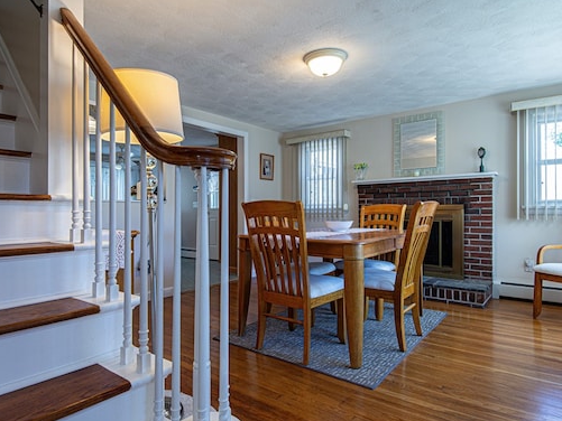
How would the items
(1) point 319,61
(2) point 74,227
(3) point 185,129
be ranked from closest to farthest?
(2) point 74,227 < (1) point 319,61 < (3) point 185,129

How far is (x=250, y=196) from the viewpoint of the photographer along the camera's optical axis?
5.18 meters

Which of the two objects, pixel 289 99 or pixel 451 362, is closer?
pixel 451 362

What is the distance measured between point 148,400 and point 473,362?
1.99m

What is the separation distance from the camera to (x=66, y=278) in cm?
131

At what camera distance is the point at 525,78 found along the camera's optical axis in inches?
141

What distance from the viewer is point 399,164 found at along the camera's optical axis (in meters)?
4.69

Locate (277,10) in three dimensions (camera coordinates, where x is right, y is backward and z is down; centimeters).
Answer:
(-3, -229, -130)

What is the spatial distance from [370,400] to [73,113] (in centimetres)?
194

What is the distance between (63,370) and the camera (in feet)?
3.64

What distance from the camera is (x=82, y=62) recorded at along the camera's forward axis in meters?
1.55

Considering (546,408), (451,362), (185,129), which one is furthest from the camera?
(185,129)

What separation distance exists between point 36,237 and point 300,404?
1431 mm

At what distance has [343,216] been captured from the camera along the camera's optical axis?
5151mm

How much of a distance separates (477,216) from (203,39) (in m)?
3.46

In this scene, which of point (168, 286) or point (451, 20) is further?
point (168, 286)

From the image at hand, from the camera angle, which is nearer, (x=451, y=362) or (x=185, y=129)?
(x=451, y=362)

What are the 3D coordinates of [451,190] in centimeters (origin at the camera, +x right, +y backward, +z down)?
(201, -426, -23)

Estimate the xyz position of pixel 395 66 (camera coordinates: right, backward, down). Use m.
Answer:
(1.02, -3.21, -1.30)

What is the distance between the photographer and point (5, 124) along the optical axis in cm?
180

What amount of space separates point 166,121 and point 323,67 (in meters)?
1.83

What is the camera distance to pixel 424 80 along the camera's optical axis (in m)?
3.56

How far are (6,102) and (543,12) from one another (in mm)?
3363
